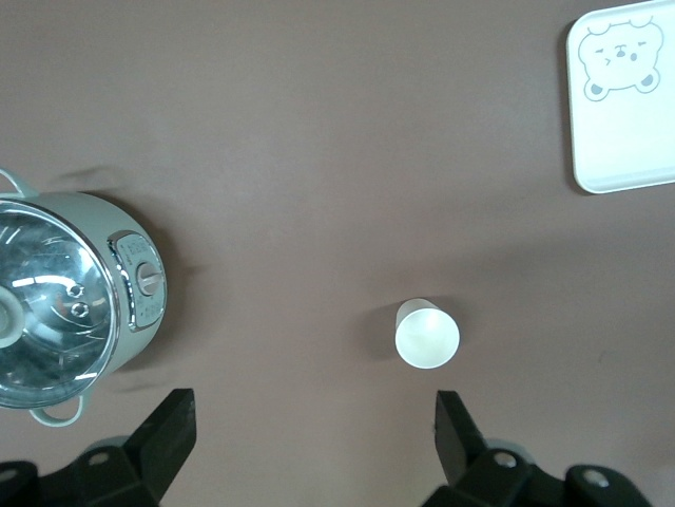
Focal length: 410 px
### What depth does the camera see pixel column 232, row 73 at?
526 millimeters.

### Let me check the distance from pixel column 426, row 361 to pixel column 232, row 73.
About 439 millimeters, straight-line.

### What depth does the camera see pixel column 518, row 97 at?
It's roughly 521 millimeters from the lens.

### I'd like the distance from the camera to pixel column 631, row 304.
About 563 millimeters.

### Estimate depth: pixel column 296, row 92.
528 millimeters, roughly.

### What's the distance to pixel column 149, row 222 from the camera position?
564 millimeters from the camera.

### I'm trying to tell which is farther from the camera, pixel column 359, row 329 or pixel column 426, row 361.
pixel column 359, row 329

